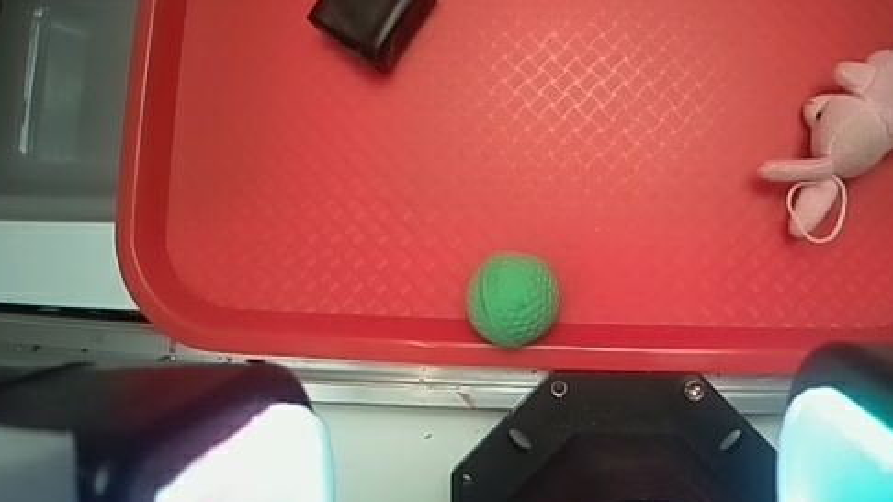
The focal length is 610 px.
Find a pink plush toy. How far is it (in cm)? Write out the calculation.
Location: (860, 124)
Edge pixels: (812, 98), (882, 157)
Size in pixels = √((882 - 812)² + (157 - 98)²) = 92 px
Physical size ≈ 4.2 cm
Depth = focal length × physical size / size in pixels = 610 × 4.2 / 92 = 27.8 cm
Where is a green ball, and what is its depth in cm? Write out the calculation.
Location: (513, 298)
Edge pixels: (512, 254), (512, 346)
Size in pixels = 346 - 254 = 92 px
Physical size ≈ 4.0 cm
Depth = focal length × physical size / size in pixels = 610 × 4.0 / 92 = 26.5 cm
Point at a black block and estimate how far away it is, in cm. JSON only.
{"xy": [373, 4], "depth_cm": 28.3}
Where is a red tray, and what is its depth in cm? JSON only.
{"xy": [585, 85], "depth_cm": 30.1}
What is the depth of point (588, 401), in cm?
27.1
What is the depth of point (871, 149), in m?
0.276
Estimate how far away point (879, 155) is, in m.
0.279
